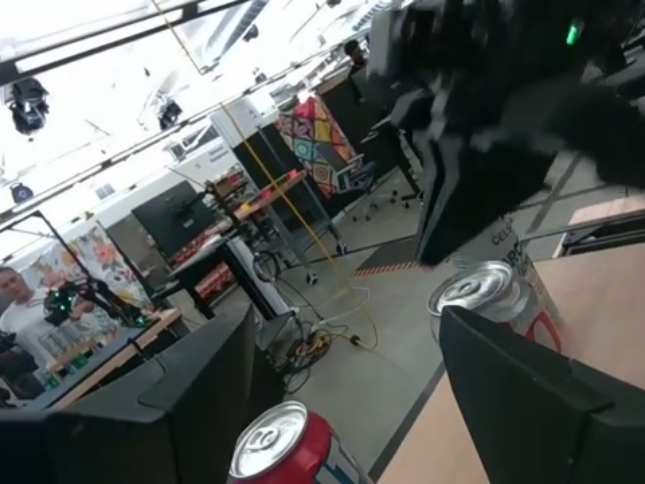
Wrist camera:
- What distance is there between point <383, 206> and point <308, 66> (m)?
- 1.8 m
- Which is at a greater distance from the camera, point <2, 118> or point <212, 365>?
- point <2, 118>
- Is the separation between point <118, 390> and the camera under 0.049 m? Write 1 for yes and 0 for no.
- 0
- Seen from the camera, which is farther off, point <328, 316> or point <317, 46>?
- point <317, 46>
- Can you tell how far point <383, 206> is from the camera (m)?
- 5.1 m
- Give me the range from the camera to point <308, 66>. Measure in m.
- 5.0 m
